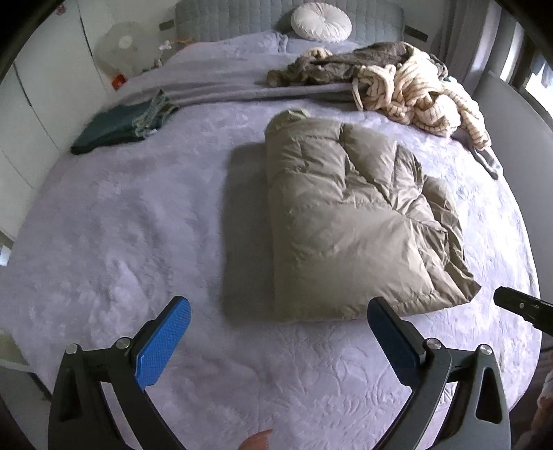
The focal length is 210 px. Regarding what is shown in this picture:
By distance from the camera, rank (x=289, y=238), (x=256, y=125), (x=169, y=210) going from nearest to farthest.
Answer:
(x=289, y=238), (x=169, y=210), (x=256, y=125)

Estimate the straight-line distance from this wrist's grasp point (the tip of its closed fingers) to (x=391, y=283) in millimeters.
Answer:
124

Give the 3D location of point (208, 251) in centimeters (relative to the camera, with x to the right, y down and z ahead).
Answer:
(-10.5, 2.3, 31.0)

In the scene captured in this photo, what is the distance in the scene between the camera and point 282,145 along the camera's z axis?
298 mm

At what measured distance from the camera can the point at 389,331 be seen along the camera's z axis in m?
0.08

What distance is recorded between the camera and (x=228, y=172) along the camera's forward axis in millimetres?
383

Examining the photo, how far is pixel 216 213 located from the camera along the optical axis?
0.34 m

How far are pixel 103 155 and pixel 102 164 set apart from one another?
0.161 feet

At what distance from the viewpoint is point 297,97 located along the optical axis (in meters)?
0.53

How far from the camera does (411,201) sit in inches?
9.55

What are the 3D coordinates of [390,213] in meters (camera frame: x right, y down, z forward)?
(0.133, -0.028, 0.227)

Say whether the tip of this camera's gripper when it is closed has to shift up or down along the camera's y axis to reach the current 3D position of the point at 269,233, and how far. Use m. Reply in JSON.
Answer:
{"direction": "up", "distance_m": 0.039}

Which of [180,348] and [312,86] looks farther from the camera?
[312,86]

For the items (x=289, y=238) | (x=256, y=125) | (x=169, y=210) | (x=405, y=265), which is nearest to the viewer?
(x=405, y=265)

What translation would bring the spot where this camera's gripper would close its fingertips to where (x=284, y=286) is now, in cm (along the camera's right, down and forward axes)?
(0.7, 1.9, 9.4)

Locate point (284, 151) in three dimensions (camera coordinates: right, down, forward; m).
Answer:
(0.009, -0.122, 0.290)

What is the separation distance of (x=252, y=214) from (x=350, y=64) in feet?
1.61

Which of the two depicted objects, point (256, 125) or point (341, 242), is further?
point (256, 125)

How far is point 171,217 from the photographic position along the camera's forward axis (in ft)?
1.09

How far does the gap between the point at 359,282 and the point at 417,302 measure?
7.1 cm

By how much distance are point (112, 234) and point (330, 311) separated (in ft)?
1.29

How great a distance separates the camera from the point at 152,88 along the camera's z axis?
55.5 cm

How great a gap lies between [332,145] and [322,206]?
3.96 inches

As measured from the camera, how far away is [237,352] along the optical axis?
0.802 ft

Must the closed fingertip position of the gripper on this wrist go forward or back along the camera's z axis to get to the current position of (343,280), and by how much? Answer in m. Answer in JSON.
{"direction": "forward", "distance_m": 0.066}

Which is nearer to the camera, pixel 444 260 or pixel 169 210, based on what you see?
pixel 444 260

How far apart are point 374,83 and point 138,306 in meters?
0.70
